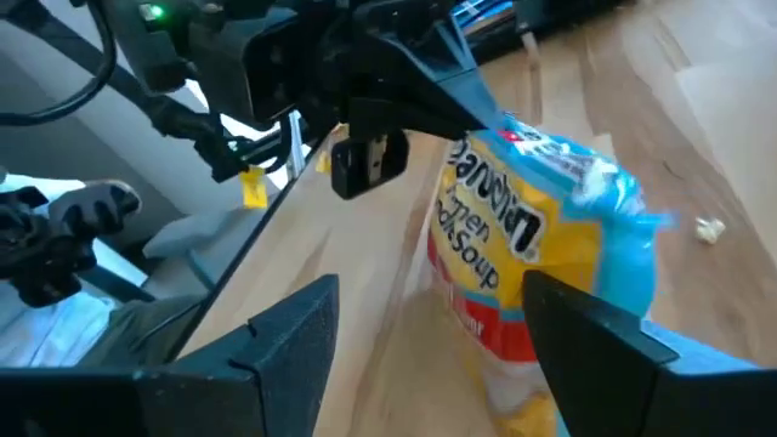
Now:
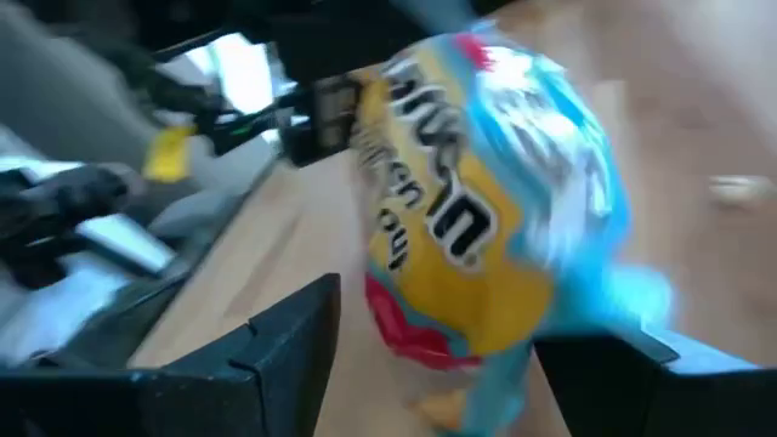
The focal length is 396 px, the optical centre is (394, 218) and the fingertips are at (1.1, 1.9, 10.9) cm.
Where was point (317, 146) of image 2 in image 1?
[366, 181]
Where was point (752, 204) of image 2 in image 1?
[716, 241]
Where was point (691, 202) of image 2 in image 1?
[679, 238]
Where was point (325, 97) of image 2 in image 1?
[373, 145]
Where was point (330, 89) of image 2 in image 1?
[377, 139]
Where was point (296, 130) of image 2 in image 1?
[352, 169]
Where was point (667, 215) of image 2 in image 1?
[659, 248]
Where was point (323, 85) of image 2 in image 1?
[374, 137]
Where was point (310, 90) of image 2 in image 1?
[364, 139]
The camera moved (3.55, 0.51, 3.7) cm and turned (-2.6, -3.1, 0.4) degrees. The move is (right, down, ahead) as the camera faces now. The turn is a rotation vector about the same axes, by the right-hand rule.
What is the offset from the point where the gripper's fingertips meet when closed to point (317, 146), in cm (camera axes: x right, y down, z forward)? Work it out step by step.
Match in image 1: (366, 181)
Lens distortion: small
With the camera's turn undone = (366, 181) rotated by (2.6, 3.1, -0.4) degrees = (387, 163)
Disparity in x = 387 − 317 = 70 px
Pixels from centre = 387 − 394 = -7 px
Depth = (focal length × move right − pixels from centre × move ahead) ÷ disparity = (396 × 3.55 − (-7) × 3.7) ÷ 70 = (1405.8 − (-25.9)) ÷ 70 = 1431.7 ÷ 70 = 20.5 cm
Right of the camera = (x − centre x) × depth ÷ focal length = (317 − 394) × 20.5 ÷ 396 = -4.0 cm
Down from the camera = (y − centre y) × depth ÷ focal length = (146 − 218) × 20.5 ÷ 396 = -3.7 cm
From the fingertips = (right, down, depth) − fingertips = (-4.0, -3.7, 20.5) − (1.1, 1.9, 10.9) = (-5.1, -5.6, 9.6) cm
If I closed now, would that point be between the fingertips? no
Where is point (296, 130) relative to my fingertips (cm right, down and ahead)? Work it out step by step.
Match in image 1: (352, 169)
Lens distortion: small
With the camera's turn undone = (352, 169) rotated by (2.6, 3.1, -0.4) degrees = (373, 151)
Disparity in x = 373 − 296 = 77 px
Pixels from centre = 373 − 394 = -21 px
Depth = (focal length × move right − pixels from centre × move ahead) ÷ disparity = (396 × 3.55 − (-21) × 3.7) ÷ 77 = (1405.8 − (-77.7)) ÷ 77 = 1483.5 ÷ 77 = 19.3 cm
Right of the camera = (x − centre x) × depth ÷ focal length = (296 − 394) × 19.3 ÷ 396 = -4.8 cm
Down from the camera = (y − centre y) × depth ÷ focal length = (130 − 218) × 19.3 ÷ 396 = -4.3 cm
From the fingertips = (right, down, depth) − fingertips = (-4.8, -4.3, 19.3) − (1.1, 1.9, 10.9) = (-5.9, -6.2, 8.4) cm
If I closed now, would that point be between the fingertips? no
